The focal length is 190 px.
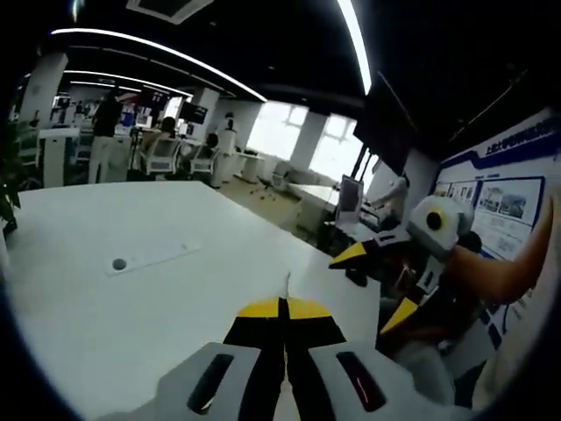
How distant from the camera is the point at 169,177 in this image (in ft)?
8.016

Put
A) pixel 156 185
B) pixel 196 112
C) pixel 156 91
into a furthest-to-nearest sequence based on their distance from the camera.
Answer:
pixel 196 112, pixel 156 91, pixel 156 185

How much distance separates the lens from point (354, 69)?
251.1 cm

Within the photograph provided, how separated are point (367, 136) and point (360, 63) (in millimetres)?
1853

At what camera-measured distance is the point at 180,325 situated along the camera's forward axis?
26.3 centimetres

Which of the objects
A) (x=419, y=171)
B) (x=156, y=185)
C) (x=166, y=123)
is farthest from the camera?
(x=419, y=171)

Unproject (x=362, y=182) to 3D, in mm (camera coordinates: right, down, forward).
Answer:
(476, -167, 1047)

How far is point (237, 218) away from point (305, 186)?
6.483ft

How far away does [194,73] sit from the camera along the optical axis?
3837mm

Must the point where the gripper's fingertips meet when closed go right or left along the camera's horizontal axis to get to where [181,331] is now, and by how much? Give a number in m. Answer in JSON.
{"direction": "left", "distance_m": 0.188}

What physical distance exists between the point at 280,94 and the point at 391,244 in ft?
17.792

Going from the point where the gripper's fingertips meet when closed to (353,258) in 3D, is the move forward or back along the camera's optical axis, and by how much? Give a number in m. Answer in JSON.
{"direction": "forward", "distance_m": 0.073}

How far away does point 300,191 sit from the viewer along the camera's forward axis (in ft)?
7.488

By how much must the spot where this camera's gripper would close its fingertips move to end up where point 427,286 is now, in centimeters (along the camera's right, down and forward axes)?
(16.2, 3.4, 2.3)

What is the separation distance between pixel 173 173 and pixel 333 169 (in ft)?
12.460

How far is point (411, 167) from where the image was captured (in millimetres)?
3621

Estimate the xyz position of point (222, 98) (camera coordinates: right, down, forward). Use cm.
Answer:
(-230.5, -417.6, 577.1)

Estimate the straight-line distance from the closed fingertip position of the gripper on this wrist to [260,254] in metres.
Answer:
0.511

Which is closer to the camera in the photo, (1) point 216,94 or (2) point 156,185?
(2) point 156,185

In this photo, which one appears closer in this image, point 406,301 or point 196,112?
point 406,301

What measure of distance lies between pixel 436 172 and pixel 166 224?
5.089 metres

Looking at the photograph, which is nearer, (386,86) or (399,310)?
(399,310)

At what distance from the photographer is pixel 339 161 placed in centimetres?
465.4

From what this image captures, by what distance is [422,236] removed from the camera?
7.45 inches

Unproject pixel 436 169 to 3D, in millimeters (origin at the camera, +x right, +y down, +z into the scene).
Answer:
(3764, -998, 3326)

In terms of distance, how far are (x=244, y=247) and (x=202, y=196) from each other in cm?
46.4

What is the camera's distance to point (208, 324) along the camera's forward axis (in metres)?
0.296
